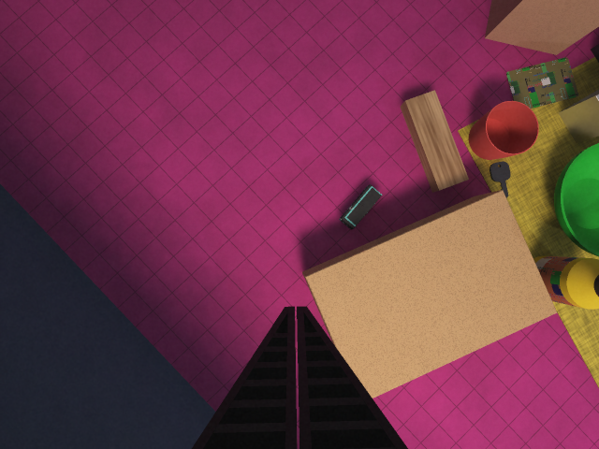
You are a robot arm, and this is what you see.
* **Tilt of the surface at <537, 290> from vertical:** 90 deg
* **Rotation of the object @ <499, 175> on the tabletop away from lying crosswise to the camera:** 79 deg
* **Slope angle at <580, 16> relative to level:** 90 deg
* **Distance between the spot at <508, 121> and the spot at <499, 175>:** 0.068 metres
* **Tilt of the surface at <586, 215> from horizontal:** 0 deg
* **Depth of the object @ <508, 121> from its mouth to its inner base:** 0.051 metres
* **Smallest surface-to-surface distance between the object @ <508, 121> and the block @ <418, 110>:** 0.024 metres
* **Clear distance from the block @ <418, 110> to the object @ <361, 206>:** 0.067 metres
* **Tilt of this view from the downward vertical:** 4 deg
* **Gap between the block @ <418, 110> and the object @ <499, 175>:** 0.039 metres
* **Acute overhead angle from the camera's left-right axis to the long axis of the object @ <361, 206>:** 49 deg
